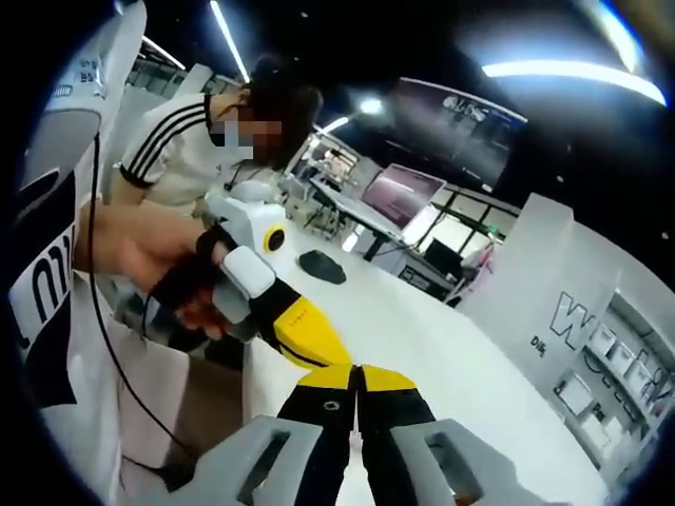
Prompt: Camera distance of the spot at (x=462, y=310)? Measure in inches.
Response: 106.1

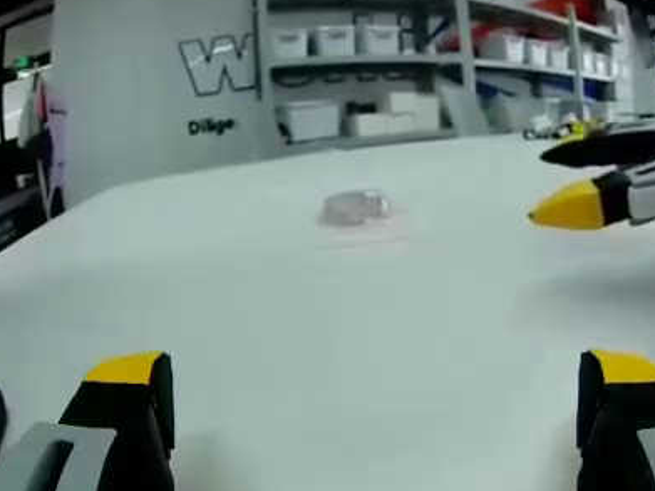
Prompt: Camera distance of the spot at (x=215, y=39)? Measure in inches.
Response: 93.7

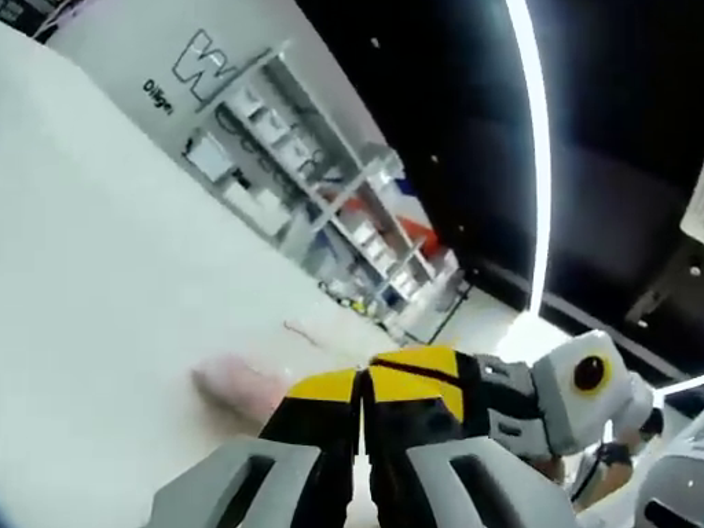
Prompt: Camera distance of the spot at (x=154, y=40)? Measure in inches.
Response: 59.7

